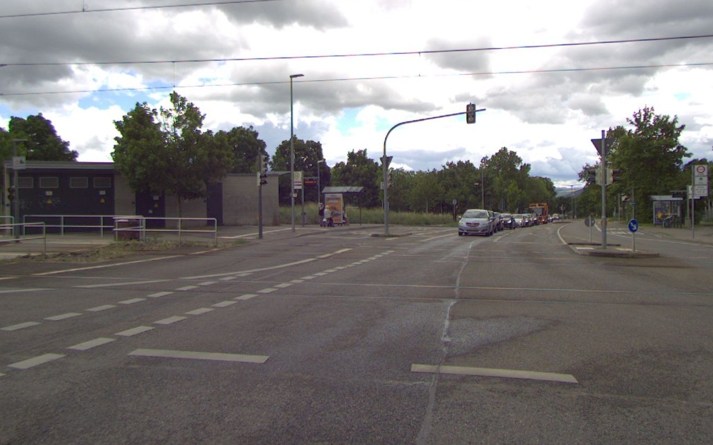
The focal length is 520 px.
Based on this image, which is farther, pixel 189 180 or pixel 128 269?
pixel 189 180

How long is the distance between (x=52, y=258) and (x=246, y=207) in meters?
21.0

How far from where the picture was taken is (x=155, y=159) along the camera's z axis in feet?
83.9

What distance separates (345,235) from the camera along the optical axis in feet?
75.8

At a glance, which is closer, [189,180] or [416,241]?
[416,241]

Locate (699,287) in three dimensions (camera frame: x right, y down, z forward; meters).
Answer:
(6.47, 1.18, 10.34)

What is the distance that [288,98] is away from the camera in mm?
27126

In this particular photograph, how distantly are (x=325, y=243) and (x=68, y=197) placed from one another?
18.2 m

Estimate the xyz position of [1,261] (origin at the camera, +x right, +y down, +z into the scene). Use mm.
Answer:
(-9334, 989, 13253)

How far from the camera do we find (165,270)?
1183cm

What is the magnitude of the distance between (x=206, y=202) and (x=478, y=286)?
26384 millimetres

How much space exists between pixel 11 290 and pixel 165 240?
34.3 feet

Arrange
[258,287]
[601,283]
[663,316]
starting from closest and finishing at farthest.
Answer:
[663,316] → [258,287] → [601,283]

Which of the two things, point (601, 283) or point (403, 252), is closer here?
point (601, 283)

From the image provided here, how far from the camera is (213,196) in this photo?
33557 mm

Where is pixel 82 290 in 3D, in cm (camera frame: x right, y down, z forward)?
(-495, 118, 922)

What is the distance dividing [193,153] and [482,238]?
15526 millimetres

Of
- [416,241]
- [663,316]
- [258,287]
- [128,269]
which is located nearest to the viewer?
[663,316]

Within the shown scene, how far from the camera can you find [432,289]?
967 cm

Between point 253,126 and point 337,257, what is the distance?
42.1 meters

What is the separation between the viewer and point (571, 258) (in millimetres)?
15729

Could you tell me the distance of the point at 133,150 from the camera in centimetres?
2580

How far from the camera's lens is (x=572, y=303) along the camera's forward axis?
841 cm
